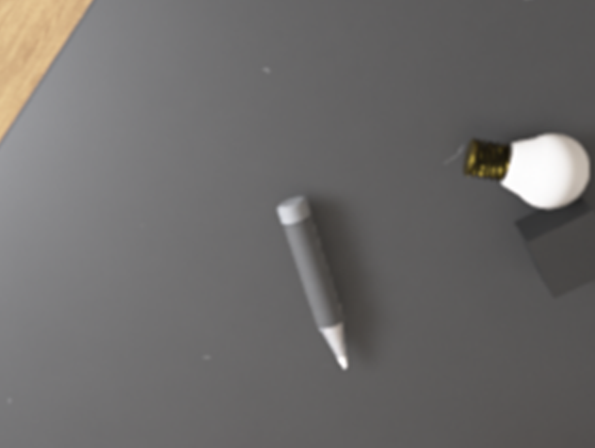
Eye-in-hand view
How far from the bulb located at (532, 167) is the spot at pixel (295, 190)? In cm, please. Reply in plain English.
approx 10.5 cm

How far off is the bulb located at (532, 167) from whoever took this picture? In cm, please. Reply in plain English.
Close to 33.2 cm.

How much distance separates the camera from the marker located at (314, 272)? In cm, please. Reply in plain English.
I'd say 36.4 cm.

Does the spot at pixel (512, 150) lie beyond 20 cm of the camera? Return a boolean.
True

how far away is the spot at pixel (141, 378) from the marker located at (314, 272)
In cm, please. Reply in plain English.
My estimate is 11.2 cm.

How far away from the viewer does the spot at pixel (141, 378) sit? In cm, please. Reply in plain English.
I'd estimate 40.1 cm.

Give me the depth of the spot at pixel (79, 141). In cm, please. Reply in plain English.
Around 36.6 cm.

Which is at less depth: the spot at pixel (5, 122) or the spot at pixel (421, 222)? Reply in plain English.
Closer: the spot at pixel (421, 222)

